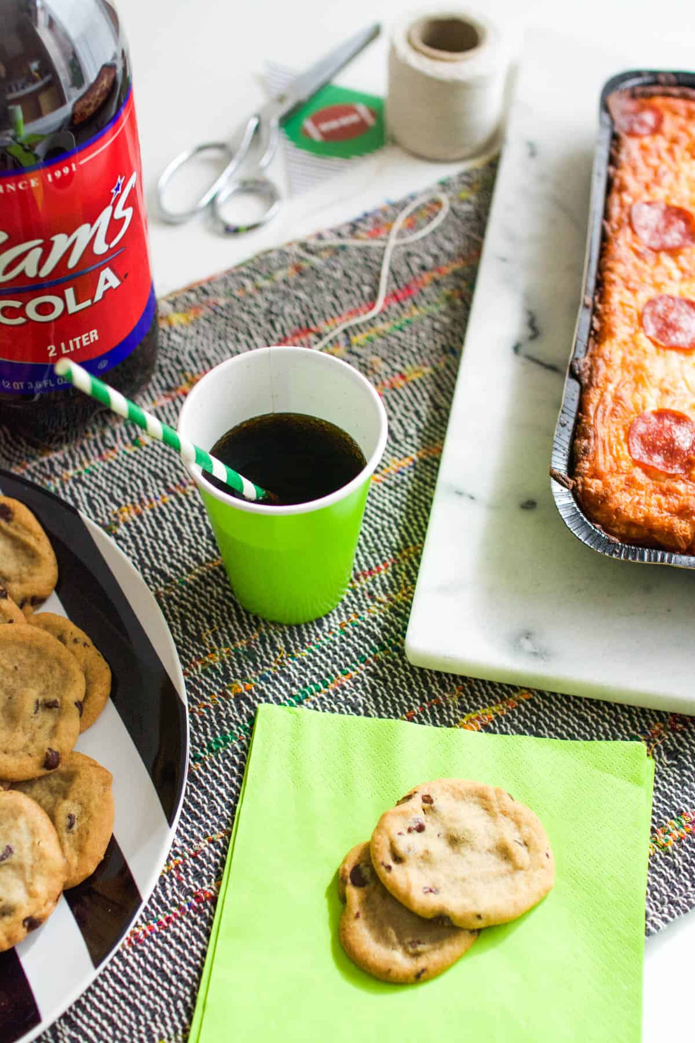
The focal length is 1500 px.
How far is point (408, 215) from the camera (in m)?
0.753
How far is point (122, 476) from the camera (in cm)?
66.8
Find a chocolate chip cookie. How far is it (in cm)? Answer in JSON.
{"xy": [464, 852], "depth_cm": 55.3}
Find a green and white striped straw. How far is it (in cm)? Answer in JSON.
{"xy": [160, 430], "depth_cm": 53.2}
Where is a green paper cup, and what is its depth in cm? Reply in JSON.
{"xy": [297, 533], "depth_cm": 57.4}
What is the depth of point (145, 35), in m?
0.838
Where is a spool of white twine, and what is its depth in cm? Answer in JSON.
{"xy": [446, 83], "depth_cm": 73.6}
